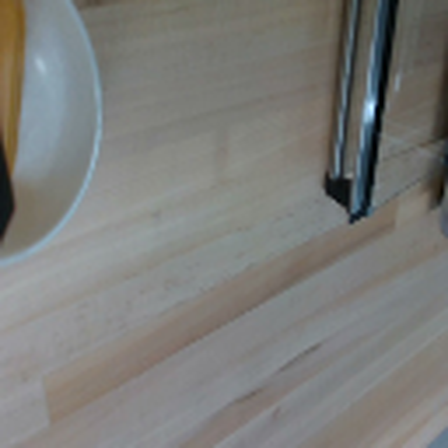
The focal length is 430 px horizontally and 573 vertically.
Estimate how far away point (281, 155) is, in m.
0.39
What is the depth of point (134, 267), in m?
0.34
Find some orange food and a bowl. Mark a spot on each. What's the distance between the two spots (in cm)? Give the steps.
Orange food: pixel (8, 96), depth ≈ 25.6 cm
Bowl: pixel (61, 99), depth ≈ 27.4 cm
Offset in the image plane ≈ 2.4 cm
Depth offset = 27.4 - 25.6 = 1.8 cm
Distance = sqrt(offset in the image plane^2 + depth offset^2) = sqrt(2.4^2 + 1.8^2) = 3.0 cm
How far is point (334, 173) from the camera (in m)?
0.42
